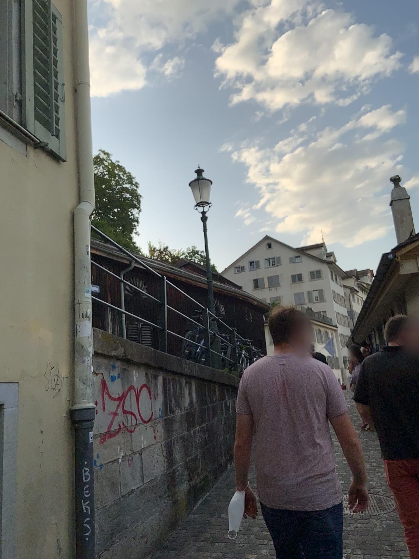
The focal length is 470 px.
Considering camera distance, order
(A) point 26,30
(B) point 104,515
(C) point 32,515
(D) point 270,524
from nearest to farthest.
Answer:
(D) point 270,524, (C) point 32,515, (A) point 26,30, (B) point 104,515

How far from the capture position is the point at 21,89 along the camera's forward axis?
2.85 meters

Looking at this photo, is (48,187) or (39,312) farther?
(48,187)

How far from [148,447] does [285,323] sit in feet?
7.90

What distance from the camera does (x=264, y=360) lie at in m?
2.37

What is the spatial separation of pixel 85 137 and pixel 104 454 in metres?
2.37

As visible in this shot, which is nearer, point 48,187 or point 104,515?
point 48,187

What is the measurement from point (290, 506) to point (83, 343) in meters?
1.67

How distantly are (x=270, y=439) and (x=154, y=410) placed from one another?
2491mm

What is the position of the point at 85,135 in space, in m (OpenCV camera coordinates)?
(-0.97, -1.10, 3.63)

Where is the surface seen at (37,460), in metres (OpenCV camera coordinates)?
(-0.96, 1.01, 2.59)

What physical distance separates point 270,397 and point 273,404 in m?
0.03

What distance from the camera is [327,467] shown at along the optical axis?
2.14m

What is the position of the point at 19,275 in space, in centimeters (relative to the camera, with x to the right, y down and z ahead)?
(-107, -2, 264)

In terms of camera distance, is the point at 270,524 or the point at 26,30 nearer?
the point at 270,524

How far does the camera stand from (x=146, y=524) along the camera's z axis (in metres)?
3.94

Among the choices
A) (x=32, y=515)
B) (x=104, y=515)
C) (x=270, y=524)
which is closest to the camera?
(x=270, y=524)

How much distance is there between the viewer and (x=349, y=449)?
2123 mm

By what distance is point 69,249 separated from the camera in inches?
124

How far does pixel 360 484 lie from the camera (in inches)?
87.8

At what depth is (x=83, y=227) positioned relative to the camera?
10.6 feet

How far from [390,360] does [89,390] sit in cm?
196

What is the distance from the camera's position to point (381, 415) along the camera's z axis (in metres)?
2.96
